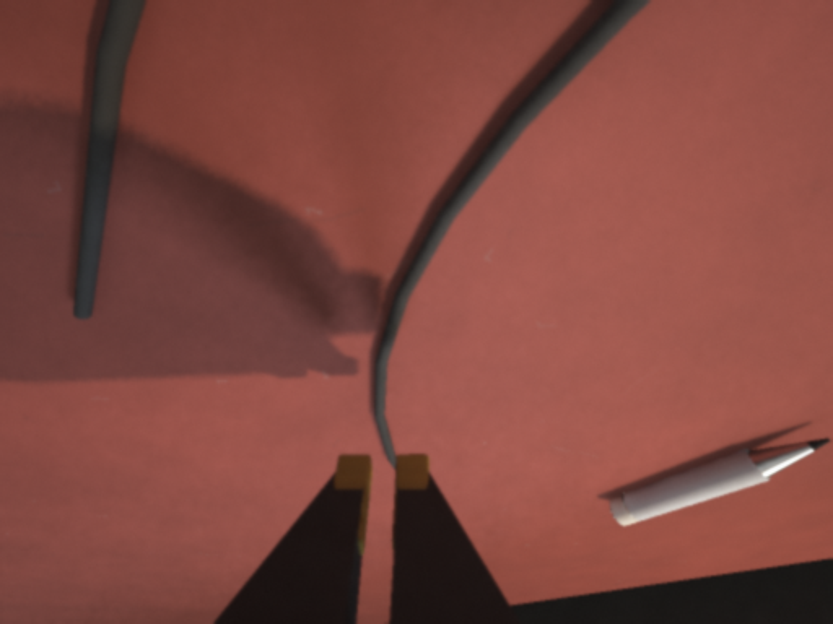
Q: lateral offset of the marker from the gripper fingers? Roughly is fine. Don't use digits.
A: right five inches
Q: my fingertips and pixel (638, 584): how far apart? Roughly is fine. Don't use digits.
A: sixteen inches
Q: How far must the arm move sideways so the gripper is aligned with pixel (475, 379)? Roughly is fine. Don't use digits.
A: right one inch
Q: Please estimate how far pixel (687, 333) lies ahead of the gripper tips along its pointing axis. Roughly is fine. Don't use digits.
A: one inch
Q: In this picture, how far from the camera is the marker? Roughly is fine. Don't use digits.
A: seven inches
